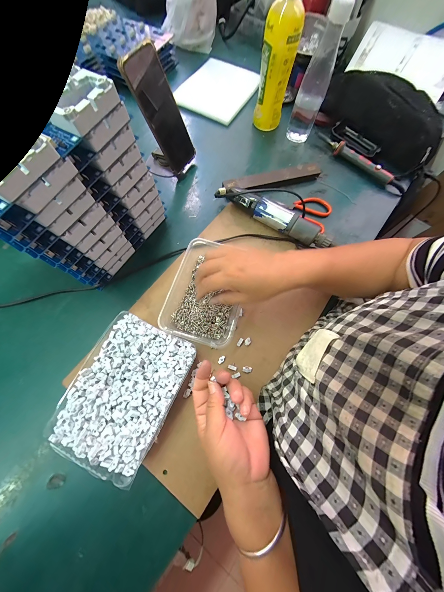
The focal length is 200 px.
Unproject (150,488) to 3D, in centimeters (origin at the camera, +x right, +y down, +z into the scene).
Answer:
(-9.3, 25.1, 26.0)

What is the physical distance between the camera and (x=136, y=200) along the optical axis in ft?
0.991

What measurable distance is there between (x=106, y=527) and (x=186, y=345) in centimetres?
23.9

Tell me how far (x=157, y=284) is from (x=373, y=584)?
1.209 feet

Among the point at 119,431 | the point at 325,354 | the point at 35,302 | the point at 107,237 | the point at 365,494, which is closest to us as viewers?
the point at 365,494

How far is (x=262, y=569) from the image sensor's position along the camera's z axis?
0.609 feet

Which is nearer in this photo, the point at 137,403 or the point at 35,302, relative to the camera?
the point at 137,403

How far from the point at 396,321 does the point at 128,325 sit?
311 millimetres

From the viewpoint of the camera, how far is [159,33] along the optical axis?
1.640ft

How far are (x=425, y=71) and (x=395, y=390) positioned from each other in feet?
2.168

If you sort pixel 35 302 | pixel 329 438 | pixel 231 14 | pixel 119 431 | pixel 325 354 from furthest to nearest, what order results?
pixel 231 14, pixel 35 302, pixel 119 431, pixel 325 354, pixel 329 438

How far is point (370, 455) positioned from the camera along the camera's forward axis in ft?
0.471

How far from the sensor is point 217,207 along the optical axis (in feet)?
1.363

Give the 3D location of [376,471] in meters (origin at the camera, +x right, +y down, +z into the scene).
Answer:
(0.106, 0.121, 0.137)

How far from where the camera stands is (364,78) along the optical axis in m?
0.389

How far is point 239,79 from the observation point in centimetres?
54.1

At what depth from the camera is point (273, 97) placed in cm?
41.7

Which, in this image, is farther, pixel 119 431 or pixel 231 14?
pixel 231 14

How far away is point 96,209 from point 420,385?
36.9cm

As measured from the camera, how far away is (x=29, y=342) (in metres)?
0.320

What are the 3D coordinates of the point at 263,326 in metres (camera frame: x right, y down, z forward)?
(0.071, 0.052, 0.338)

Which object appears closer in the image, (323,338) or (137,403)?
(323,338)

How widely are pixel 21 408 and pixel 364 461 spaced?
0.412m
